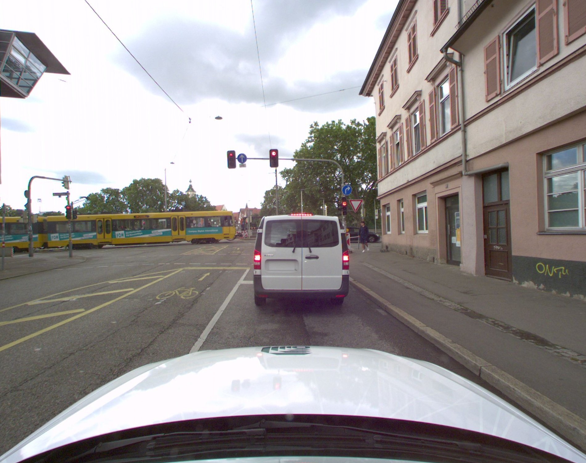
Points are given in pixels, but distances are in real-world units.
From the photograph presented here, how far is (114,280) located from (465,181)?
1149 centimetres

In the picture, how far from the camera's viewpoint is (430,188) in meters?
12.2

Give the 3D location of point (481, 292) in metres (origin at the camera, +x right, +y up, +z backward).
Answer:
(4.28, -1.38, -6.98)

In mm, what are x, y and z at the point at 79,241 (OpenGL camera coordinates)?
(-21154, -978, -28665)

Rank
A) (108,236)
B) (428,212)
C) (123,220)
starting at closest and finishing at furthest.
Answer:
(428,212) → (108,236) → (123,220)

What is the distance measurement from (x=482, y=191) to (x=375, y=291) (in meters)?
5.03

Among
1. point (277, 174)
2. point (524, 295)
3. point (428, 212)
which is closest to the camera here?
point (524, 295)

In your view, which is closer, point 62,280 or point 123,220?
point 62,280

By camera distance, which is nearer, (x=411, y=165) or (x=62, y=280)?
(x=62, y=280)

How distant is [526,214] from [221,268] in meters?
9.53

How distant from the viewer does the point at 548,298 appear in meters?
6.22

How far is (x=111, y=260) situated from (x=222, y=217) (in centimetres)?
1584

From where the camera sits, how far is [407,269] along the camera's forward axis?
10.8 m

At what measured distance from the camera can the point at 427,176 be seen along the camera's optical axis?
12.4 meters

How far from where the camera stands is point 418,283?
8.30 meters

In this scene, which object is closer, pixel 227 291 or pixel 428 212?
pixel 227 291

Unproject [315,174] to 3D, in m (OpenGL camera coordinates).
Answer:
(2.91, 7.76, -41.47)

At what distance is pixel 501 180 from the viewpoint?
8524 mm

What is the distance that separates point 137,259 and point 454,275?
49.1ft

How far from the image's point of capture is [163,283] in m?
8.69

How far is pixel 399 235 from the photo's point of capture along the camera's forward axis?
52.9 ft

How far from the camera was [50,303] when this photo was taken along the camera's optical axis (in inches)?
250

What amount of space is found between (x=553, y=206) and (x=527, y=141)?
161cm
